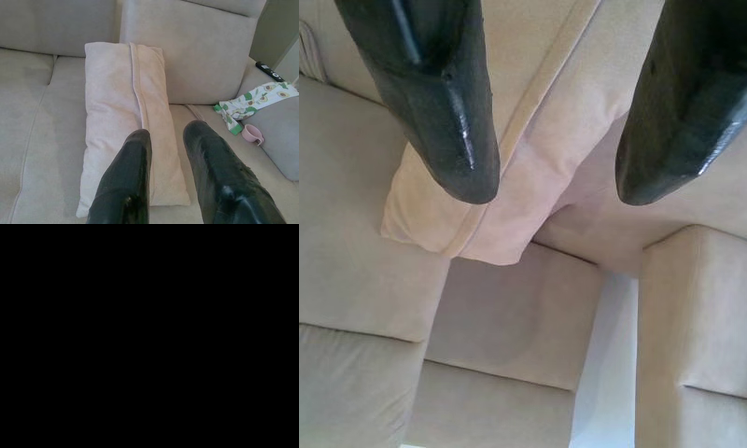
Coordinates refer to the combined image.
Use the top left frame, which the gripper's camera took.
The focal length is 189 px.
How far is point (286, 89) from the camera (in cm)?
83.4
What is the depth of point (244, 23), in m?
0.804
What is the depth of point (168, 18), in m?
0.672
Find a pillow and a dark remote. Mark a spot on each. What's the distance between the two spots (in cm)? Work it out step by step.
Pillow: pixel (126, 112), depth ≈ 49.7 cm
Dark remote: pixel (270, 71), depth ≈ 92.2 cm
Gap in the image plane ≈ 69.3 cm
Depth gap = 92.2 - 49.7 = 42.5 cm
Total distance = sqrt(gap in the image plane^2 + depth gap^2) = sqrt(69.3^2 + 42.5^2) = 81.3 cm
